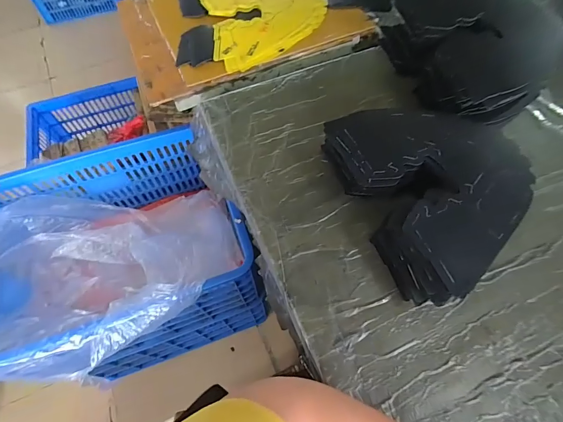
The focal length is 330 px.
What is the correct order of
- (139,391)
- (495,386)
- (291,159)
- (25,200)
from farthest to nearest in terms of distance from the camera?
1. (139,391)
2. (25,200)
3. (291,159)
4. (495,386)

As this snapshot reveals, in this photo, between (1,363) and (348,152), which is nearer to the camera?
(348,152)

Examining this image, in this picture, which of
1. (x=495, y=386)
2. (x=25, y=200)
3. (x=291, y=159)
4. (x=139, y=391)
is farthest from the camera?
(x=139, y=391)

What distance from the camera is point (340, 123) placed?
1.490 feet

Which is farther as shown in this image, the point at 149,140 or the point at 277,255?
the point at 149,140

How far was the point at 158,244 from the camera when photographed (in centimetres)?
66.3

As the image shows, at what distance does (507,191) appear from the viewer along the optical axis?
15.82 inches

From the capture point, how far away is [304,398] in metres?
0.280

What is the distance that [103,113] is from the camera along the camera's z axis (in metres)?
1.169

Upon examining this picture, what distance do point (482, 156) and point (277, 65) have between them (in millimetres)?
404

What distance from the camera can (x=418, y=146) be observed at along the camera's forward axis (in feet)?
1.423

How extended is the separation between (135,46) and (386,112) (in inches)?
21.00

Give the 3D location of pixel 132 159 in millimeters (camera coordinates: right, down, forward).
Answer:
(-371, -127, 817)

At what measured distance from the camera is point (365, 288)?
43.0cm

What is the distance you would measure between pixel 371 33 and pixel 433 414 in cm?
65.2

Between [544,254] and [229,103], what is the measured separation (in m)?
0.524

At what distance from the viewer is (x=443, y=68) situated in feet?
1.641

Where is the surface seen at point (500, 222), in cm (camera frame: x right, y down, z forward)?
(25.5, 1.3, 38.3)

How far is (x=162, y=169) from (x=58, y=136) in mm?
581

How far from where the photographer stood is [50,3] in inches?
68.51

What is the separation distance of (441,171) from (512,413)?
0.950 feet

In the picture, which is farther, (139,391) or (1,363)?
(139,391)

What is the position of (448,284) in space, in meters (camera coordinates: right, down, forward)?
(0.183, 0.081, 0.362)
